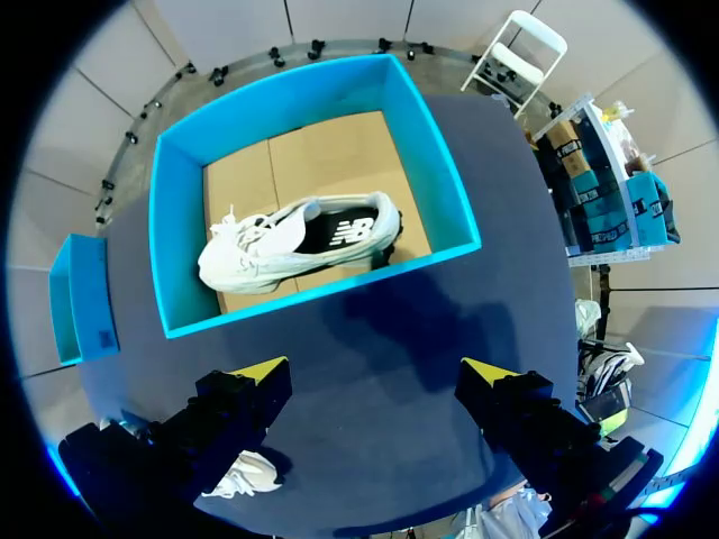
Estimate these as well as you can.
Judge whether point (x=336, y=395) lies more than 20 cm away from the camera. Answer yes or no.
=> Yes
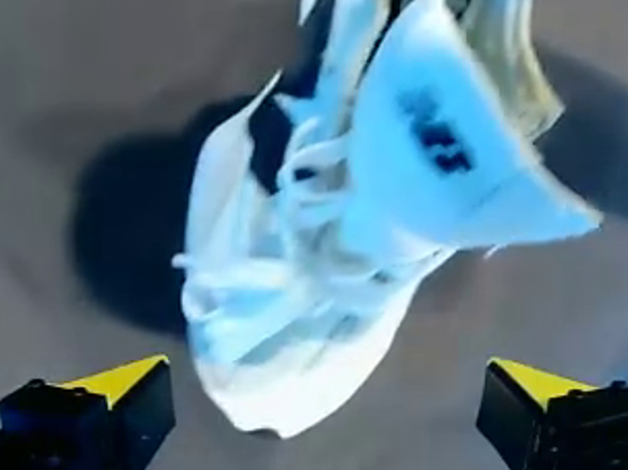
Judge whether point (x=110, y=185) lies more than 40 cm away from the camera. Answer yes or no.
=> No
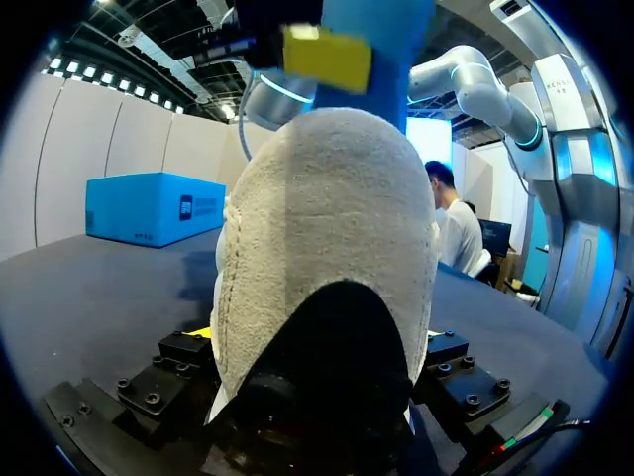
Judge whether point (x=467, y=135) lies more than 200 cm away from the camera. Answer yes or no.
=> Yes
